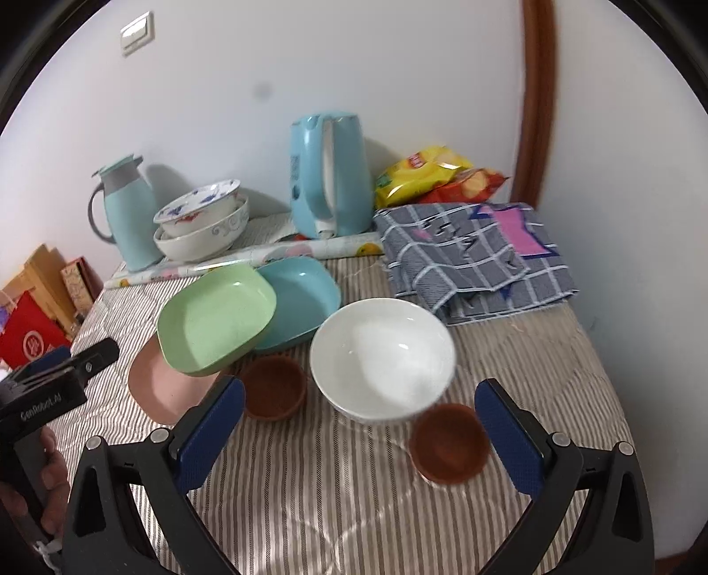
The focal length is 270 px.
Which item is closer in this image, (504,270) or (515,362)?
(515,362)

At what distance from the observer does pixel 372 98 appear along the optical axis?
1.313 ft

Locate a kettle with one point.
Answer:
(330, 175)

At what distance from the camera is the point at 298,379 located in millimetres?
244

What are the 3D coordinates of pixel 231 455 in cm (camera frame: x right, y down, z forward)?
(-12.3, 14.7, 20.8)

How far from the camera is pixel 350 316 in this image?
0.258m

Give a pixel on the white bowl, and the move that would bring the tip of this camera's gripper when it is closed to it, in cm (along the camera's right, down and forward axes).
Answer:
(383,358), offset (2.2, 2.0, 13.1)

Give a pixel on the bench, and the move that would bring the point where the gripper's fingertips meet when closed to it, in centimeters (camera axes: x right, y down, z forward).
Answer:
(310, 496), offset (-4.3, 12.8, 5.5)

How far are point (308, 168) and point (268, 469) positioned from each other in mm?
334

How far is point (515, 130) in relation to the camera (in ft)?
1.430

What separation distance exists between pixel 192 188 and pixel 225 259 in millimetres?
248

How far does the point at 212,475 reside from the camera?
7.52 inches

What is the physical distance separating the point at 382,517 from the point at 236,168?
599 mm

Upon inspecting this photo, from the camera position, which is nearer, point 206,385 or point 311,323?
point 206,385

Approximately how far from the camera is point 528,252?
332 mm

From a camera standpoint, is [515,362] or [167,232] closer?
[515,362]

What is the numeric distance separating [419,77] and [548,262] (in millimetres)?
398

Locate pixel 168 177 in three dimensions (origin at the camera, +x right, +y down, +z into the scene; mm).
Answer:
(-421, -272, 442)

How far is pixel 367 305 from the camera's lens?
261 mm

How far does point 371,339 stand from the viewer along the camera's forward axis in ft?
0.869
